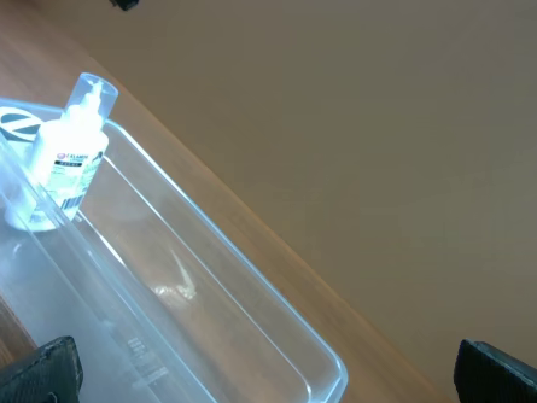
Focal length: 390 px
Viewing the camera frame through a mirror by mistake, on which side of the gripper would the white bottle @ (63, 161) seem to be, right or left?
right
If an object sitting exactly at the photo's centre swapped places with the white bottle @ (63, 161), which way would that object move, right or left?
left
